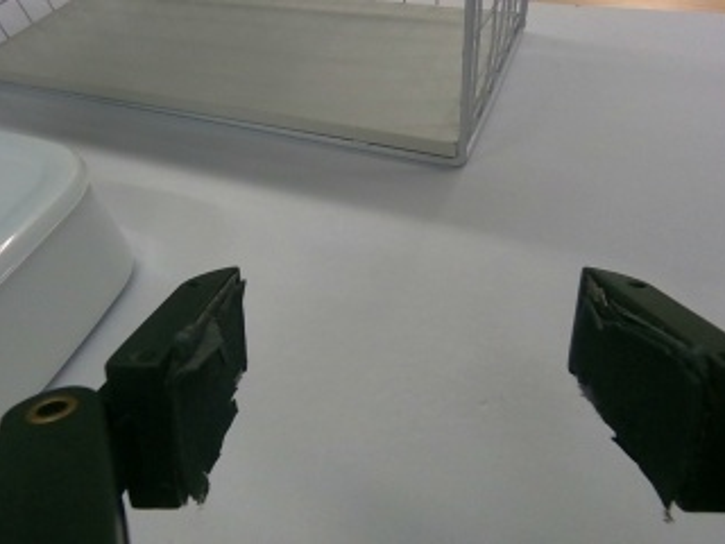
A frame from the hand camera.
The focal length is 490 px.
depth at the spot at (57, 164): 19.4 cm
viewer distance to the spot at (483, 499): 15.9 cm
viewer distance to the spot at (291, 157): 28.1 cm
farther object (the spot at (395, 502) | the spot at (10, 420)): The spot at (395, 502)
